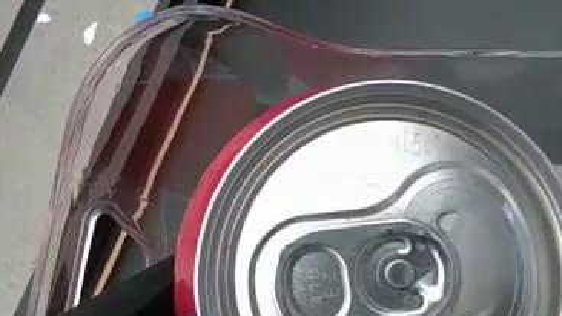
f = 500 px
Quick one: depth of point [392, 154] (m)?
approximately 0.070 m

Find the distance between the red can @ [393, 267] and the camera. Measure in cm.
approximately 6.7 cm

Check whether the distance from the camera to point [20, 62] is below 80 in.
yes

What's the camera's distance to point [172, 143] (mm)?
approximately 229 mm

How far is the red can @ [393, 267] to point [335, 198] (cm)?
approximately 1.3 cm

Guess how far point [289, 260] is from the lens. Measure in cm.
approximately 6.9 cm

